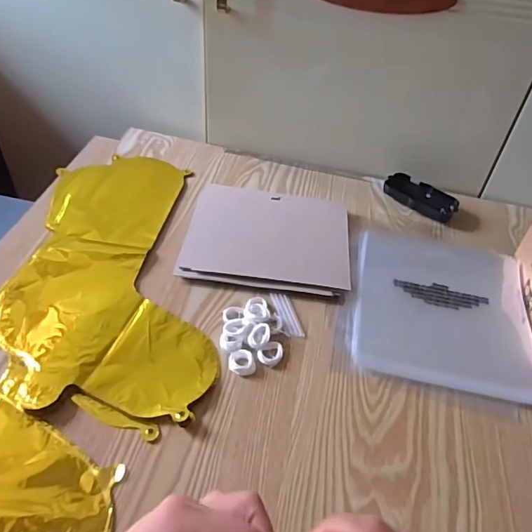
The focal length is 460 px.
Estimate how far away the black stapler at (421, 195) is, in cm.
70.2
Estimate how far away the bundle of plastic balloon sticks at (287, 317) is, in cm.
53.1
